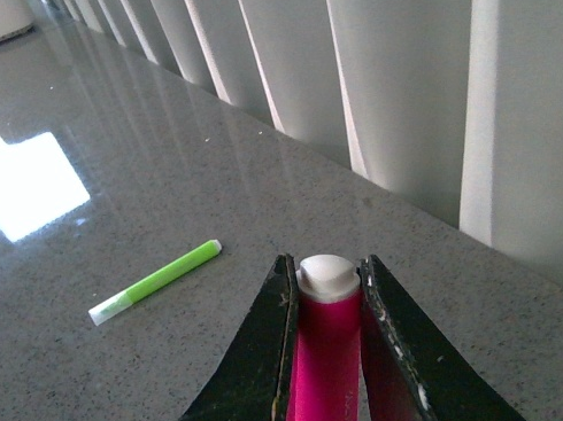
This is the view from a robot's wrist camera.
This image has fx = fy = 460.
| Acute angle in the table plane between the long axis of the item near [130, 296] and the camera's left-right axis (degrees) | 33 deg |
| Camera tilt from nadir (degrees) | 50 deg |
